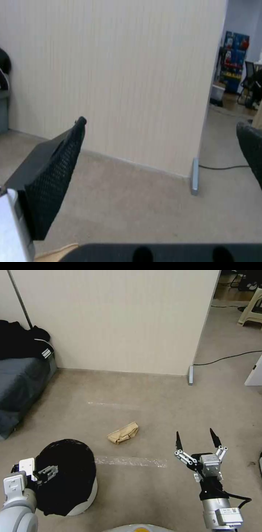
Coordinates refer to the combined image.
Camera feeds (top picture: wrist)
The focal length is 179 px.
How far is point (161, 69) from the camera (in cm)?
97.4
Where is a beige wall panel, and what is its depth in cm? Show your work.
Location: (126, 73)
Endpoints: (12, 88), (209, 88)
Span in pixels = 209 − 12 = 197 px
Real span ≈ 118.6 cm
Distance = focal length × real span / span in pixels = 179 × 118.6 / 197 = 107.8 cm
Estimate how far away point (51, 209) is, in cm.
8.1
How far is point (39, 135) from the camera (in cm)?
114.3
